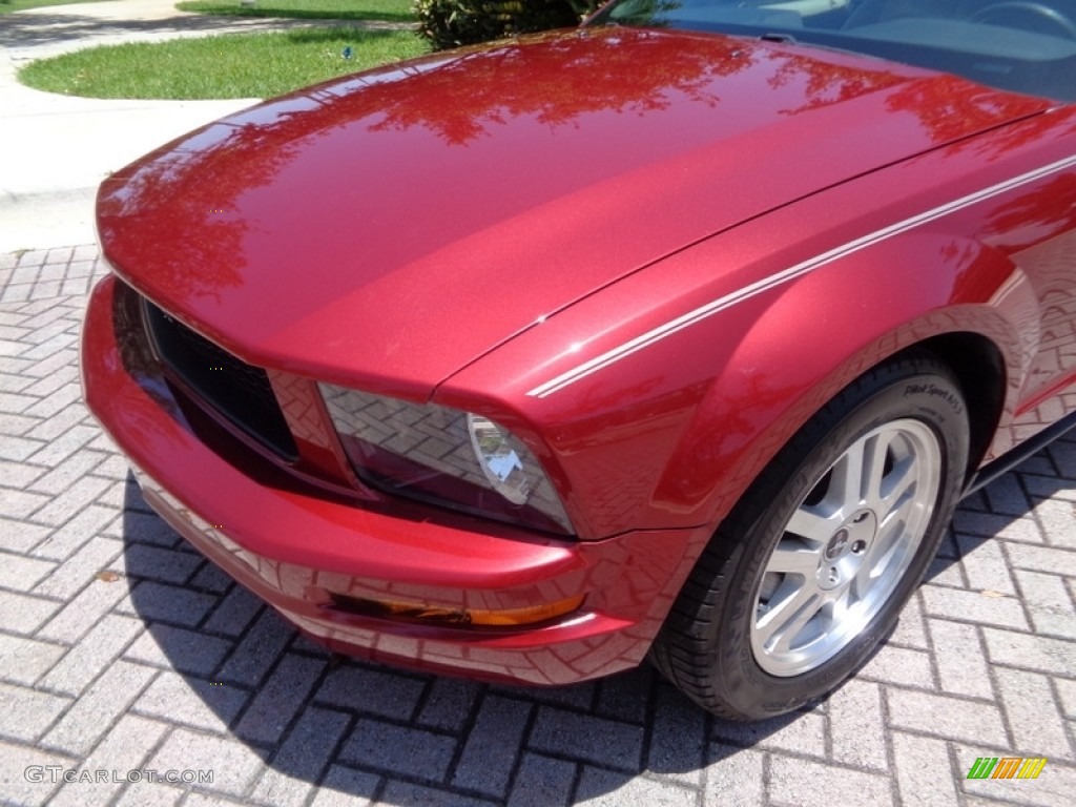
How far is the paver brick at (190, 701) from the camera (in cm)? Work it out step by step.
Edges: (146, 689), (236, 714)
True size ~ 22.1 cm
Size in the image = sqrt((236 - 146)**2 + (714 - 689)**2) = 93 px
Focal length ~ 920 px
Depth = focal length * true size / size in the image = 920 * 22.1 / 93 = 218.6 cm
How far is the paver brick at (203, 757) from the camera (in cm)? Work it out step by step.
Edges: (162, 745), (255, 780)
True size ~ 22.0 cm
Size in the image = sqrt((255 - 162)**2 + (780 - 745)**2) = 99 px
Depth = focal length * true size / size in the image = 920 * 22.0 / 99 = 204.4 cm
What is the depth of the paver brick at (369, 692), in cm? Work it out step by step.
Edges: (324, 682), (417, 701)
True size ~ 22.8 cm
Size in the image = sqrt((417 - 324)**2 + (701 - 682)**2) = 95 px
Depth = focal length * true size / size in the image = 920 * 22.8 / 95 = 220.8 cm
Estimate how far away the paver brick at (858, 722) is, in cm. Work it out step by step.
Edges: (855, 677), (862, 768)
True size ~ 20.8 cm
Size in the image = sqrt((862 - 855)**2 + (768 - 677)**2) = 91 px
Depth = focal length * true size / size in the image = 920 * 20.8 / 91 = 210.3 cm
